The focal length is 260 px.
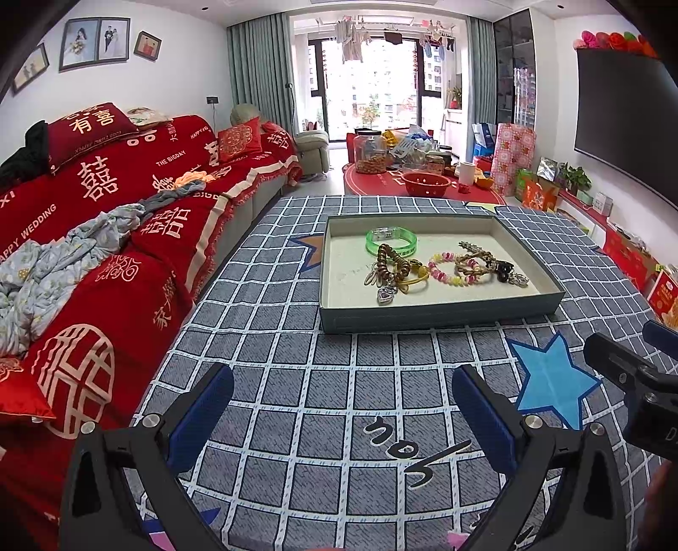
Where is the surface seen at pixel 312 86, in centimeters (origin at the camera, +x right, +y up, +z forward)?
(-51.2, 357.1, 354.5)

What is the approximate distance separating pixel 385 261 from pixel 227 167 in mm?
1608

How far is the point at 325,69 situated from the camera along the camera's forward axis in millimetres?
3322

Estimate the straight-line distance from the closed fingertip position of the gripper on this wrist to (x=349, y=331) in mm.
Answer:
124

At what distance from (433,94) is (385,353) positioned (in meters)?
5.084

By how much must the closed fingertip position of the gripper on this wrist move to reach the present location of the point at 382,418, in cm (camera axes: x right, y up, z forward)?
(3.2, -6.5, 5.5)

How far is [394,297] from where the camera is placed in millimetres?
290

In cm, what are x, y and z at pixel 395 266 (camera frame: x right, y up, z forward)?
(6.7, 3.0, 32.5)

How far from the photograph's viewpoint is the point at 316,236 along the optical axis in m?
0.419

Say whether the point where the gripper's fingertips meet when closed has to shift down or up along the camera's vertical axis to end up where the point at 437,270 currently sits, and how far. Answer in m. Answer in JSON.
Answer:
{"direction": "up", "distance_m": 0.059}

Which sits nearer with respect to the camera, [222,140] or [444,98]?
[222,140]

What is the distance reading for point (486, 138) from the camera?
236.3cm

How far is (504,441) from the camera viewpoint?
56 millimetres

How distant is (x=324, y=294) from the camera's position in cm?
27.6

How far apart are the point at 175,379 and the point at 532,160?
3019mm

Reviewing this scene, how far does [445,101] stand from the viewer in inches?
135.18

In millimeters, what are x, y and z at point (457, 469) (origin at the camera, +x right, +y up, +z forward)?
(83, -130, 143)

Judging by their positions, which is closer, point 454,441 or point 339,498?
point 339,498

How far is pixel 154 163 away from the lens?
1.179m

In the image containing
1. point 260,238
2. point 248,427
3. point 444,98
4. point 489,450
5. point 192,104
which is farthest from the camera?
point 444,98

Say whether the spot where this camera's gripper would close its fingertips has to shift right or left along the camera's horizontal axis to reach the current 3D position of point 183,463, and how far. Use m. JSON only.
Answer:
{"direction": "left", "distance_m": 0.045}

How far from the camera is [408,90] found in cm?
350.4

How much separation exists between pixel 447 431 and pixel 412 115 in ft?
16.481

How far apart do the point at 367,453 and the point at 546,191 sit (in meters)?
2.486

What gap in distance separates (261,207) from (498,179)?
7.332 ft

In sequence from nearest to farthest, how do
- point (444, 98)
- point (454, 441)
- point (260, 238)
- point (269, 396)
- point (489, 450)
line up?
point (489, 450) < point (454, 441) < point (269, 396) < point (260, 238) < point (444, 98)

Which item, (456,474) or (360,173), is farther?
(360,173)
